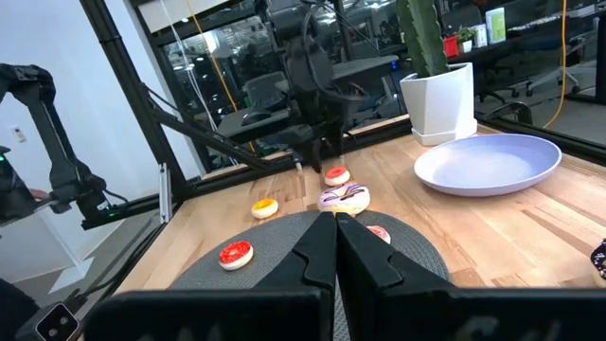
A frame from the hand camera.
### Could you work out the distance between the surface at x=77, y=44 and the surface at x=416, y=184?
3.28 m

### camera to the surface at x=317, y=166 distance pls
0.55 m

### how far between the surface at x=85, y=76 and the surface at x=119, y=135
0.58 m

### From where this photo was taken, how far away is the surface at x=77, y=44?
2.66 m

### I wonder if the surface at x=85, y=76 is further away from the camera than the surface at x=416, y=184. (Y/N)
Y

### farther from camera: the surface at x=119, y=135 or the surface at x=31, y=148?
the surface at x=119, y=135

### Camera distance of the surface at x=258, y=80?
3.43 m

